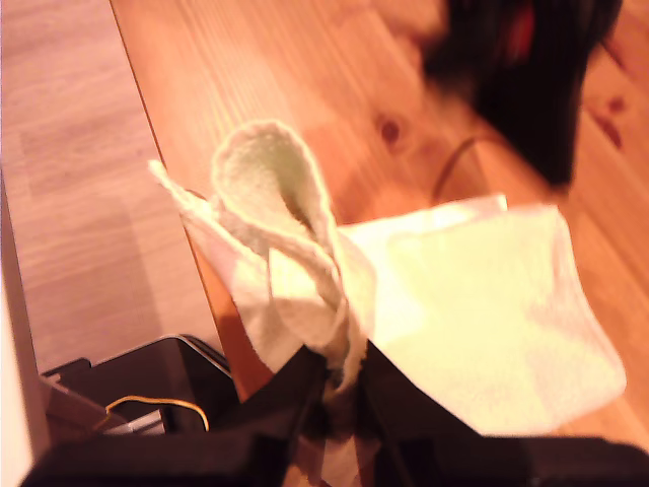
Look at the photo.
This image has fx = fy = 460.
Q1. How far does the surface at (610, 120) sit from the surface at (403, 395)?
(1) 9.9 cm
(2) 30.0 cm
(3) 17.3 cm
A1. 2

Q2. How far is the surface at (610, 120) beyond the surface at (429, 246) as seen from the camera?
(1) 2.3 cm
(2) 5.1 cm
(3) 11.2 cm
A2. 2

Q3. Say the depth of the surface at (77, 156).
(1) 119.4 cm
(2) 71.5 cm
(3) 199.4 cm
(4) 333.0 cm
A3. 1

